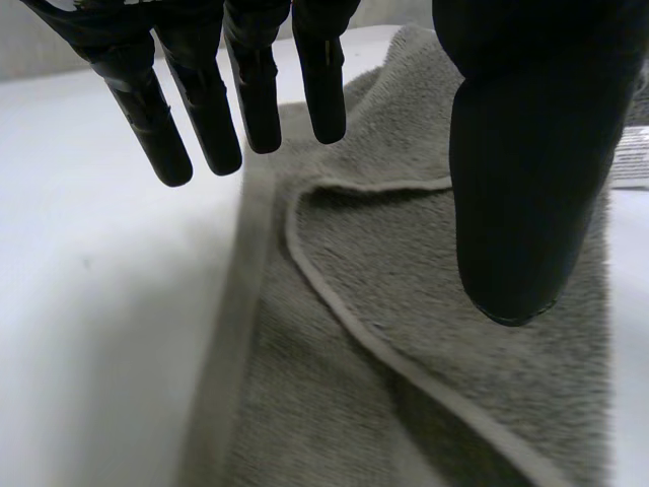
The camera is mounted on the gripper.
What's the range from the camera to the spot at x=67, y=90?
19.6 inches.
